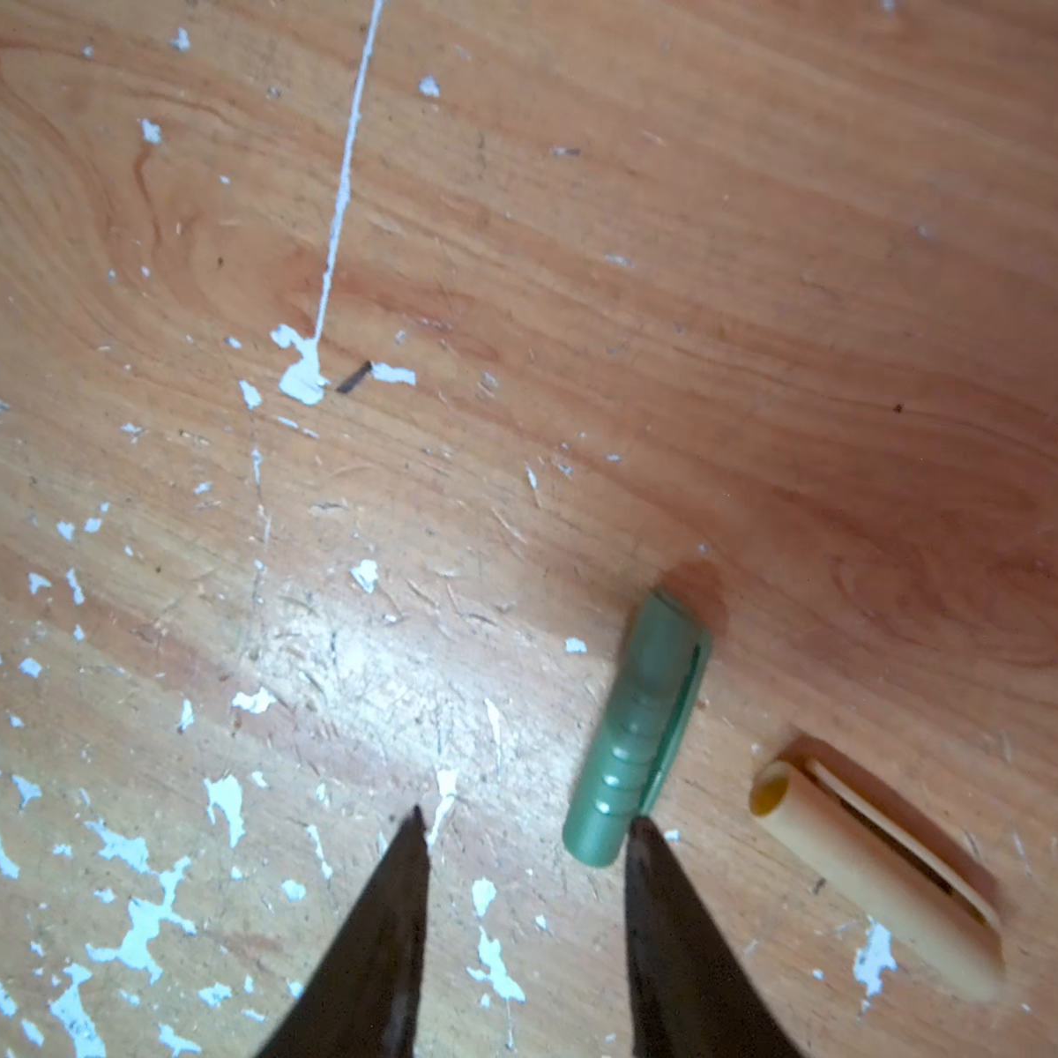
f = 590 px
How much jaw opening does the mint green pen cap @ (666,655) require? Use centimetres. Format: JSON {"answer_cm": 2}
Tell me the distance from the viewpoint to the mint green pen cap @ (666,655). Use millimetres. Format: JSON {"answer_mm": 120}
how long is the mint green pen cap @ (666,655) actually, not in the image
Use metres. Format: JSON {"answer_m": 0.06}
